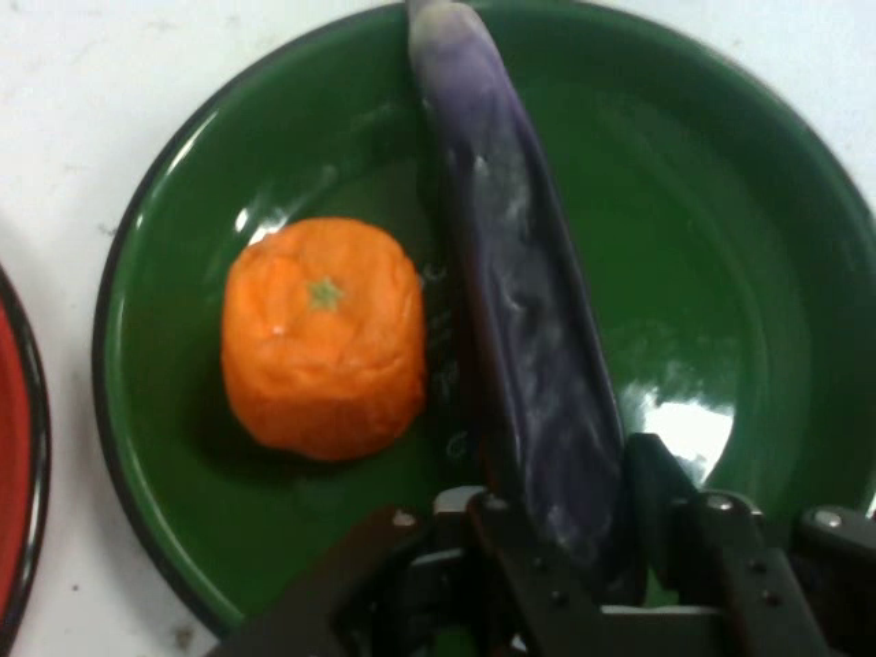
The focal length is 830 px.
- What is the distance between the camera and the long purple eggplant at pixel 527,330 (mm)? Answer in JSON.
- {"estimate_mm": 181}
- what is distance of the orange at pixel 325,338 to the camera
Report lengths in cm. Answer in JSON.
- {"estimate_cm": 19.8}
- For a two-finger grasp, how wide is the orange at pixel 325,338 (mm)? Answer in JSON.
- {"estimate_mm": 51}
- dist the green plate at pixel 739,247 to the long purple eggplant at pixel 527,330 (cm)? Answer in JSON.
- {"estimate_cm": 11.0}
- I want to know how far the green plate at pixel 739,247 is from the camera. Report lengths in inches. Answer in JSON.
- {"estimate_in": 10.2}
